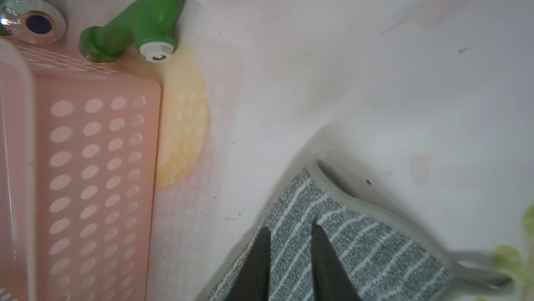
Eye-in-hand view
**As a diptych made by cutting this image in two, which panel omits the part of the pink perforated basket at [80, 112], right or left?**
right

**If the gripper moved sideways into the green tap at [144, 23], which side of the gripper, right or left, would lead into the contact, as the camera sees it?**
left

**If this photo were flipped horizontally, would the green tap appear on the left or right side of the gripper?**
right

